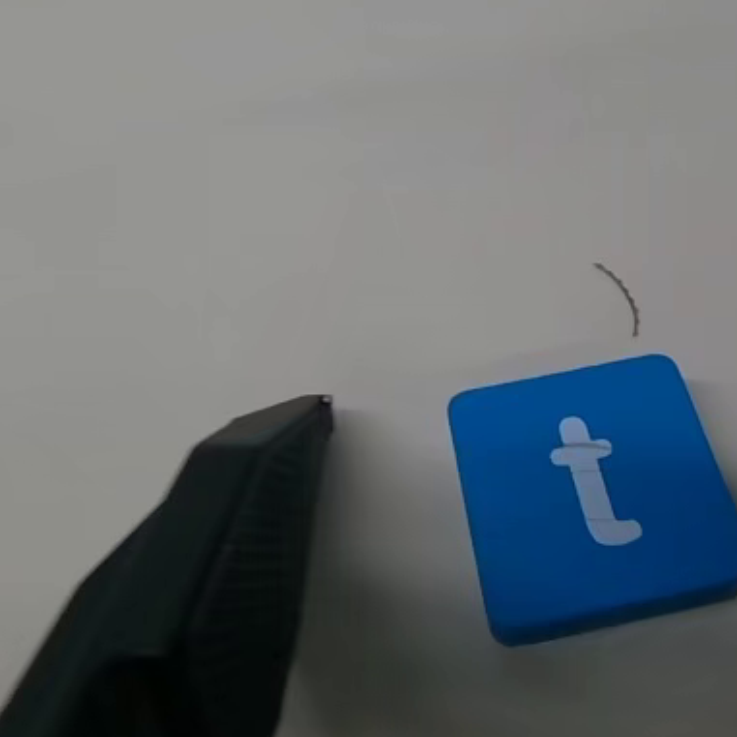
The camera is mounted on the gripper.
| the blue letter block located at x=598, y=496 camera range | 99 mm |
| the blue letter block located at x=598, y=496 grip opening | 33 mm |
